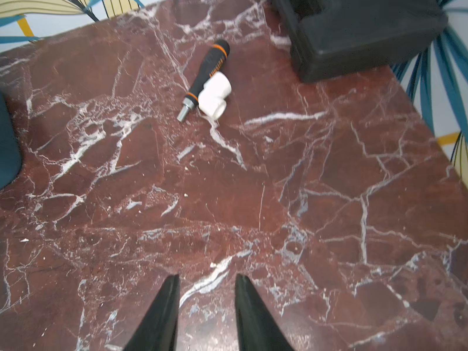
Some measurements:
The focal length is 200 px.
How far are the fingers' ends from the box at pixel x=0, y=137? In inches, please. 16.5 in
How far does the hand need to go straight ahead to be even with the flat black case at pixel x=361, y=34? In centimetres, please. 26.3 cm
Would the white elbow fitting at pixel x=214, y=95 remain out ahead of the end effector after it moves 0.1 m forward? yes
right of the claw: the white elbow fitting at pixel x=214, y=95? yes
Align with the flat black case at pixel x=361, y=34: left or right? right
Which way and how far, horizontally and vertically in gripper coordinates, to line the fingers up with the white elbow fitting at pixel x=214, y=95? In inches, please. right: 0.5 in and up: 2.0 in
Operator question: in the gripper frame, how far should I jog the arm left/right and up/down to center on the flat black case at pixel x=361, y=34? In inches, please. right: 8.4 in and up: 5.0 in
